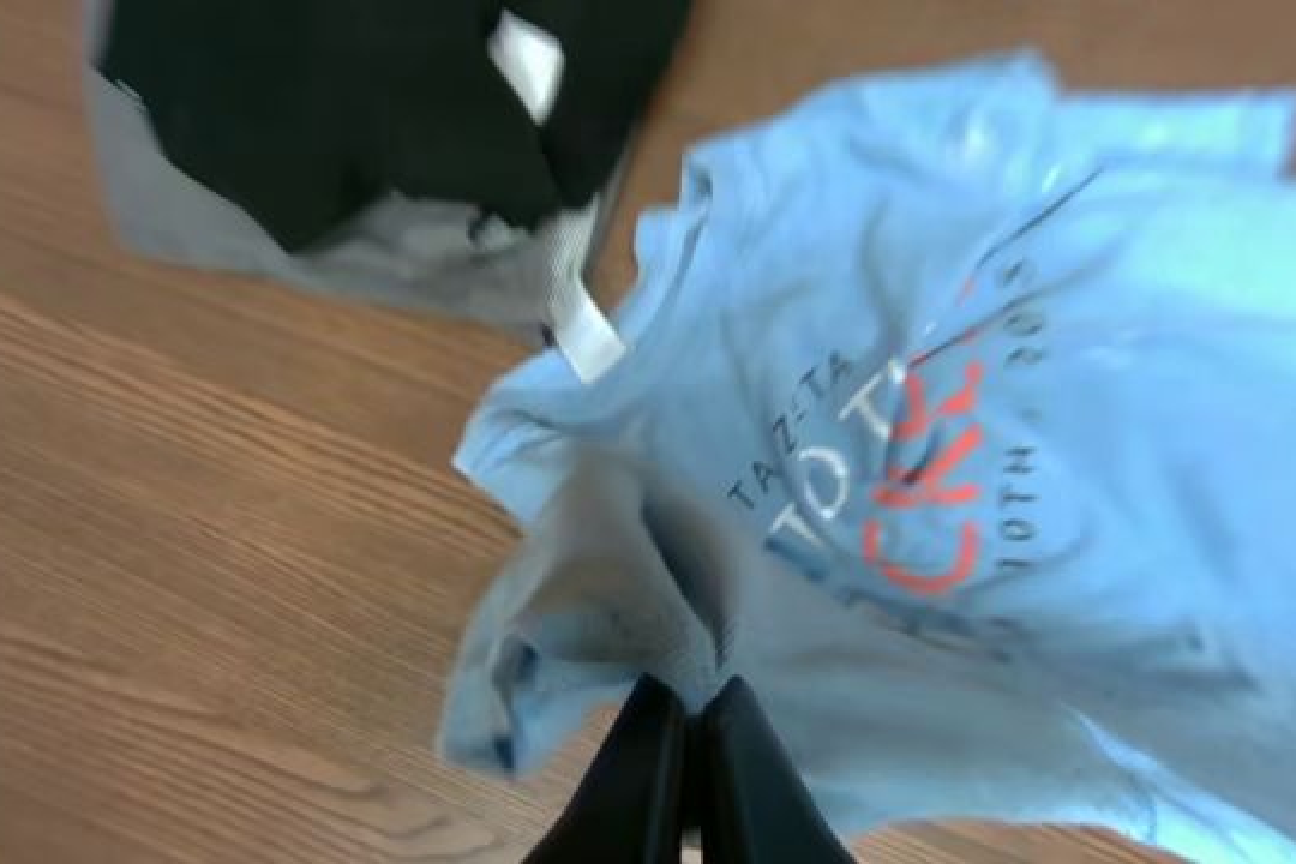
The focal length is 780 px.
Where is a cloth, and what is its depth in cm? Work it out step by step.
Location: (1040, 351)
Edges: (966, 642), (1242, 93)
Size in the image = √((1242 - 966)² + (642 - 93)²) = 614 px
Real size ≈ 28.5 cm
Distance from the camera = focal length · real size / size in the image = 780 · 28.5 / 614 = 36.2 cm
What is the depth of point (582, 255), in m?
0.364
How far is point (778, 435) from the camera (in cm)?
35.4
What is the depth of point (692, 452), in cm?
36.2
